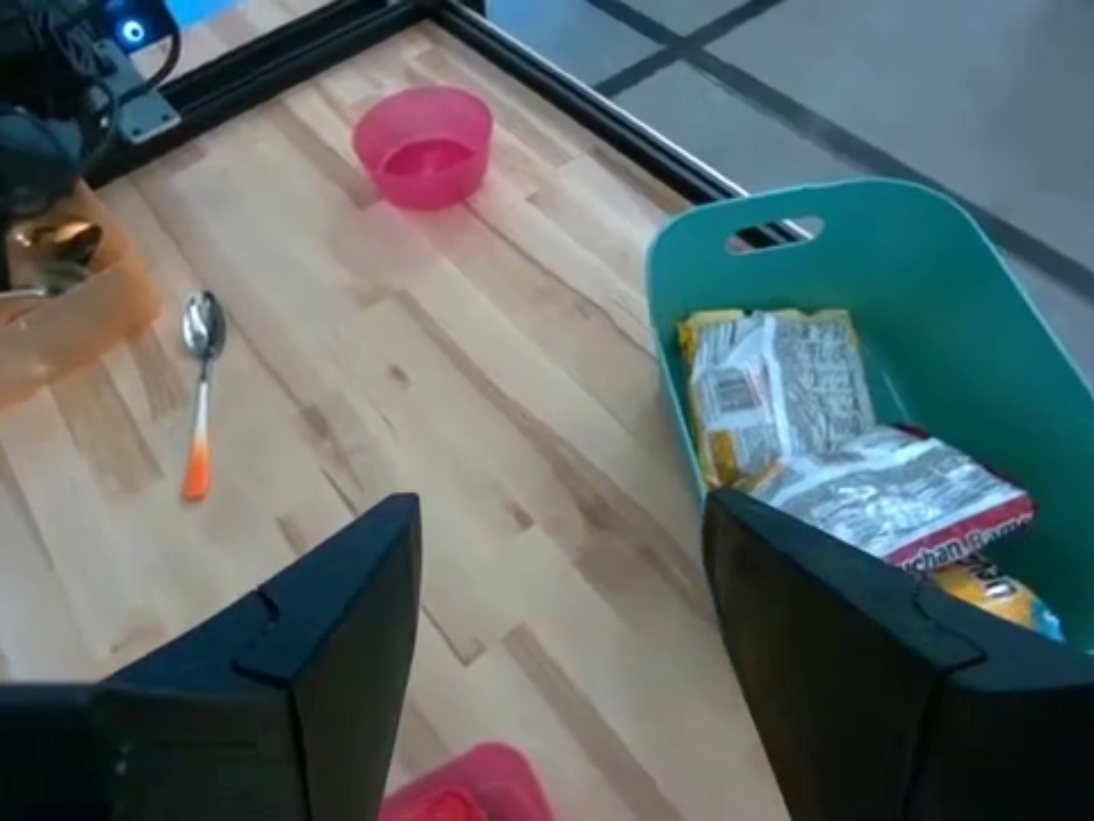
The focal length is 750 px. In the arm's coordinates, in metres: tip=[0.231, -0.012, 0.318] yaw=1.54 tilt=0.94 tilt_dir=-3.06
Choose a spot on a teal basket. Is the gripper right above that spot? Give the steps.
Teal basket: pixel (974, 377)
Going straight down, the gripper lands at: (625, 784)
Gap right in the image ≈ 0.217 m
Gap up in the image ≈ 0.202 m
Image right, in the arm's axes = (cos(yaw), sin(yaw)) = (cos(1.54), sin(1.54)) = (0.031, 1.000)
Image up, in the arm's axes = (-sin(yaw), cos(yaw)) = (-1.000, 0.031)
Move = gap right * image right + gap up * image up = 0.217 * (0.031, 1.000) + 0.202 * (-1.000, 0.031) = (-0.195, 0.223) m
Target = tip + move = (0.231, -0.012) + (-0.195, 0.223) = (0.036, 0.211) m
Length of the move = sqrt((-0.195)^2 + 0.223^2) = 0.296 m
Lined up (within 0.02 m)? 0.296 >= 0.02, so no
